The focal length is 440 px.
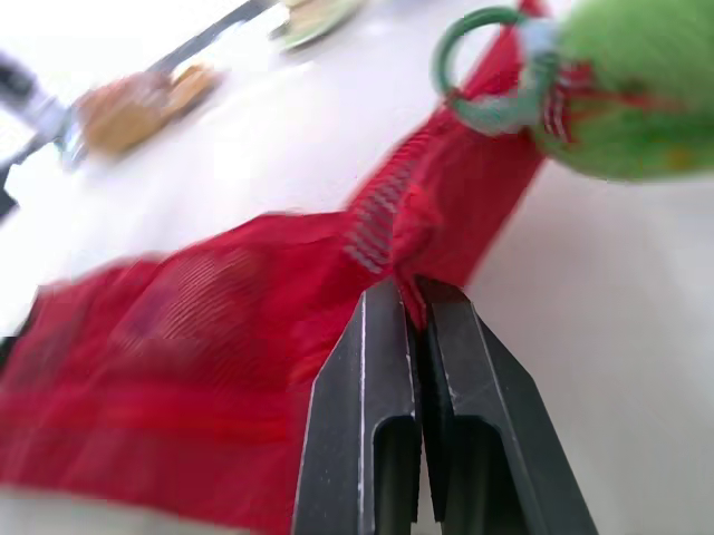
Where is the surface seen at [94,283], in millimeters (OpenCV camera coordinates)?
(-180, 12, 294)

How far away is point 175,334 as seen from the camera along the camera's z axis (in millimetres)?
202

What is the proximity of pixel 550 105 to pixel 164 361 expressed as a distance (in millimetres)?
187

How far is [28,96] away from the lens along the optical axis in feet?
2.069

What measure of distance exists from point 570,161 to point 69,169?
74.8 centimetres

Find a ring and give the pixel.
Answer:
(482, 67)

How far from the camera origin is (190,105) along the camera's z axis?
556mm

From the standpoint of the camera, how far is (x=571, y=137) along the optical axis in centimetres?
9.9

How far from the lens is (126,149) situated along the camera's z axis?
570 millimetres

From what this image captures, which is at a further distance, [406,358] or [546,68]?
[546,68]

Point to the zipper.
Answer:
(379, 217)

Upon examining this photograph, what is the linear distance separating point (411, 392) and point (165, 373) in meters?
0.172

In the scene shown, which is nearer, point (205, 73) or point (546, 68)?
point (546, 68)

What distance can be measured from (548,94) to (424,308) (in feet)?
0.189

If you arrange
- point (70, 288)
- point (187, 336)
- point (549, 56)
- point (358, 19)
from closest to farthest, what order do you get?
1. point (549, 56)
2. point (187, 336)
3. point (70, 288)
4. point (358, 19)

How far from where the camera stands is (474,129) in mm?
95

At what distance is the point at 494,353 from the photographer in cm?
6.6

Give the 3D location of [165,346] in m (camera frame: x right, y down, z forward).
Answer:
(-0.090, 0.037, 0.202)

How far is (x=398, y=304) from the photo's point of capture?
7.4 cm
